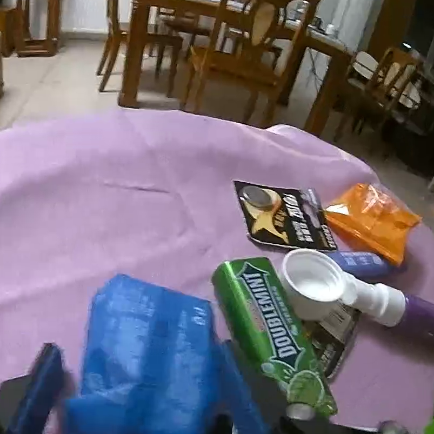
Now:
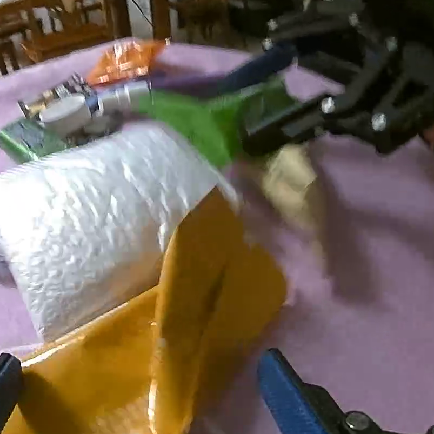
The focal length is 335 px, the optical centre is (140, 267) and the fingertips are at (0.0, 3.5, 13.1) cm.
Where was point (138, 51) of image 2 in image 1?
[394, 217]
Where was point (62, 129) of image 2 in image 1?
[303, 312]
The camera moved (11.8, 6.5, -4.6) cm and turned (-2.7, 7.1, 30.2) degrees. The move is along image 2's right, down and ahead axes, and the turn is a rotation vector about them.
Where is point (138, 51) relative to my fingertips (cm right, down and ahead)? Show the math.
Same point in image 1: (394, 217)
Lens distortion: too large to triangulate
Depth by eye ≈ 25.9 cm
Right of the camera ≈ -0.2 cm
Down from the camera ≈ -19.8 cm
Offset = (right, down, depth) − fingertips = (-0.2, -19.8, 25.9) − (0.0, 3.5, 13.1) = (-0.2, -23.3, 12.8) cm
Between the fingers? no
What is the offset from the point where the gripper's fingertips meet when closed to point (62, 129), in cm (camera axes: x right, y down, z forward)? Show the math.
Same point in image 1: (303, 312)
Lens distortion: too large to triangulate
Depth by eye ≈ 20.0 cm
Right of the camera ≈ -5.0 cm
Down from the camera ≈ -9.0 cm
Offset = (right, down, depth) − fingertips = (-5.0, -9.0, 20.0) − (0.0, 3.5, 13.1) = (-5.0, -12.5, 6.9) cm
Between the fingers? no
